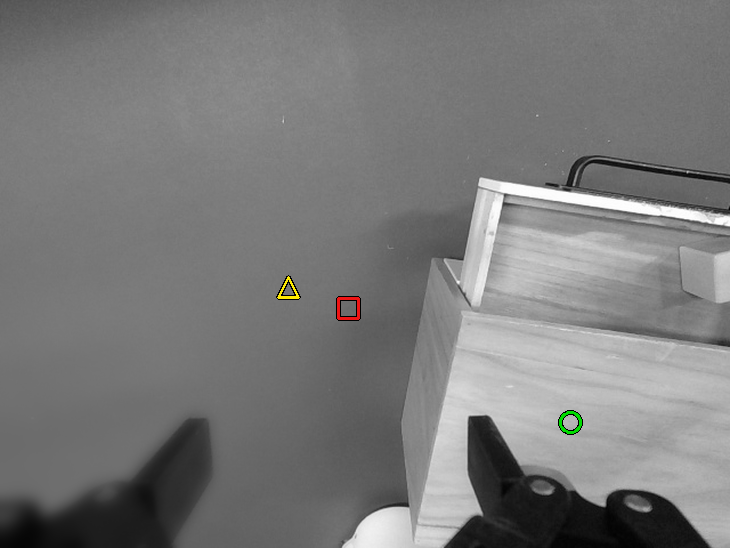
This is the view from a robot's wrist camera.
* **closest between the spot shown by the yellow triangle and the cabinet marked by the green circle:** the cabinet marked by the green circle
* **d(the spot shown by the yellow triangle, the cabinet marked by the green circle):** 37 cm
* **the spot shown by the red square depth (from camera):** 60 cm
